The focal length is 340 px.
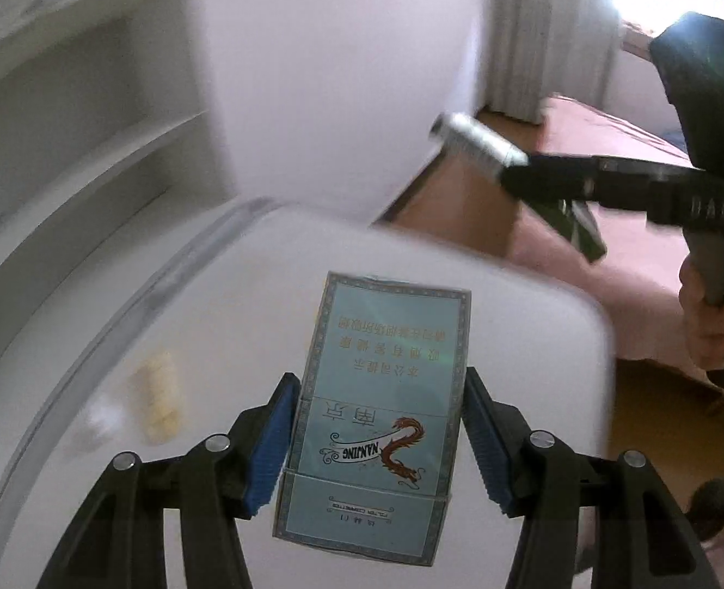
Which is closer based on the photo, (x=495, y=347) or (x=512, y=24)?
(x=495, y=347)

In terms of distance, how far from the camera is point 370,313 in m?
0.135

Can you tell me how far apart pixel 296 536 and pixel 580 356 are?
23.9cm

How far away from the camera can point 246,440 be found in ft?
0.266

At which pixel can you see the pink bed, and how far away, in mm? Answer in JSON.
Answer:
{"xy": [620, 224], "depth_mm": 706}

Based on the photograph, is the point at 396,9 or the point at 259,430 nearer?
the point at 259,430

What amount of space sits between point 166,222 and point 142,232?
0.117 feet

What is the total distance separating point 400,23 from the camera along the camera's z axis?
85.0 cm

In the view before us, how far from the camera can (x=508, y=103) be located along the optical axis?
2.237 m

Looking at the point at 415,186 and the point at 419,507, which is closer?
the point at 419,507

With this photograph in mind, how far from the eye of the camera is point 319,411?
0.393ft

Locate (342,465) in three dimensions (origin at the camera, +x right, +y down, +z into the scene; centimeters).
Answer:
(-0.8, 6.2, 11.1)

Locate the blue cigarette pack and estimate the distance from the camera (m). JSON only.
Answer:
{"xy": [375, 420], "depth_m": 0.116}

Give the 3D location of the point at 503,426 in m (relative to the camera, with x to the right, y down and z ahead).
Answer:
(0.040, 0.037, 0.083)

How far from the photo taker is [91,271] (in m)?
0.311

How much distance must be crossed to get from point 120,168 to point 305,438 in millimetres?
285

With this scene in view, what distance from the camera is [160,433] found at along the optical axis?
0.193 m

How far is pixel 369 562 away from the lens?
0.144m

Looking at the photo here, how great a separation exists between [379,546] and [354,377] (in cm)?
6.6

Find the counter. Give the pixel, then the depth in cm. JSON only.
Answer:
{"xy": [212, 322], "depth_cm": 25.7}
